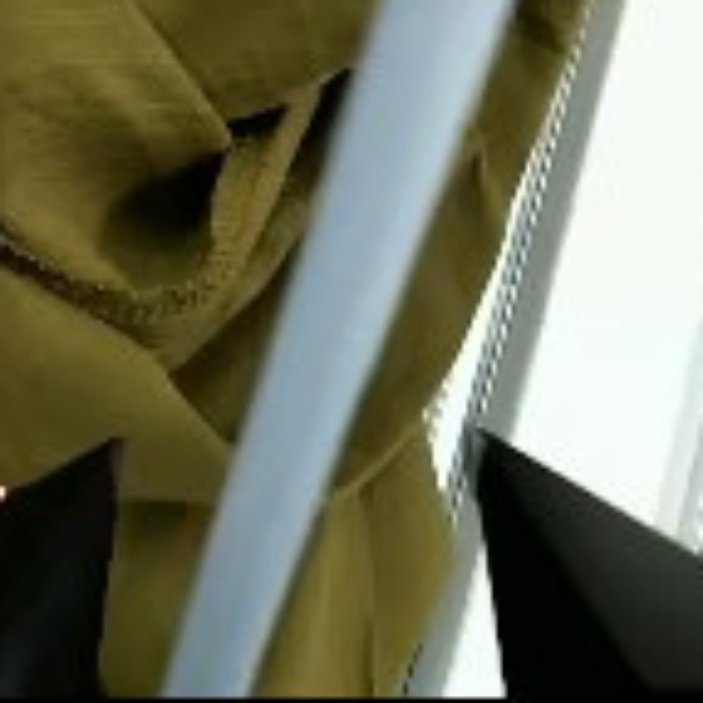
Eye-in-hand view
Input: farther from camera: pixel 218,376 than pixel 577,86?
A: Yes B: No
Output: B: No
